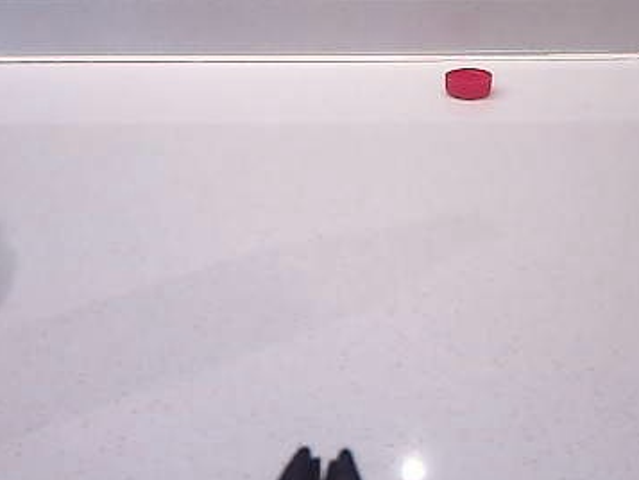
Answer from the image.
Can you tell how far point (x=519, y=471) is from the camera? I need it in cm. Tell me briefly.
Close to 26.0 centimetres.
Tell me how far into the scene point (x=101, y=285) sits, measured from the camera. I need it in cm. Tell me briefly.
Somewhere near 37.0 centimetres.
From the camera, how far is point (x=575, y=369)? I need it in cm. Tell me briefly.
Roughly 30.0 centimetres.
